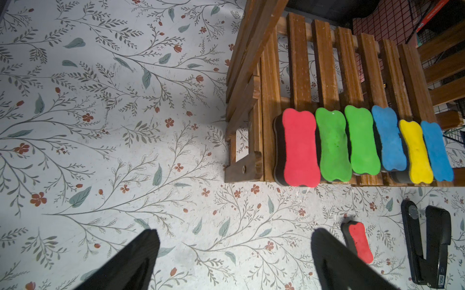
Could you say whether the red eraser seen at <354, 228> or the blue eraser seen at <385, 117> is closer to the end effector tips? The blue eraser
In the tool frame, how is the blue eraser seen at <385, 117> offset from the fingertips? Right by 0.173 m, up by 0.031 m, forward by 0.115 m
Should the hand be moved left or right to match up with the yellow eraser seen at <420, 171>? Right
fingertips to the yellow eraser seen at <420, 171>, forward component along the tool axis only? 0.085 m
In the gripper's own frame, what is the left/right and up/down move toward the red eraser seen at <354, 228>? Right by 0.235 m, down by 0.187 m
